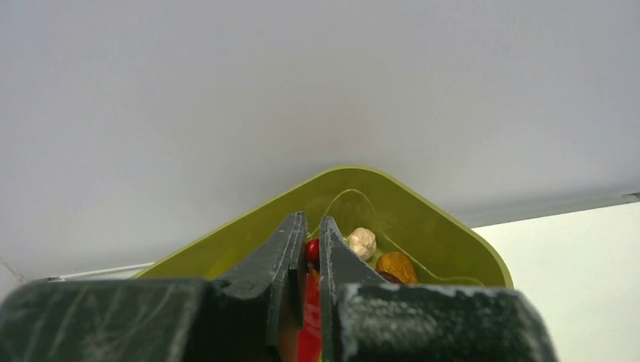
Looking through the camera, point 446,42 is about 378 millimeters away.
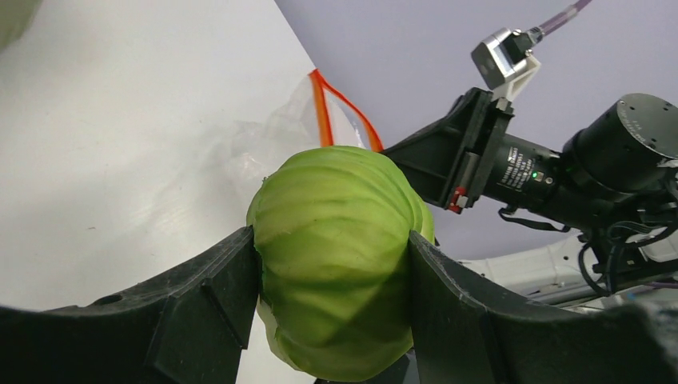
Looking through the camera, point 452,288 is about 82 millimeters away.
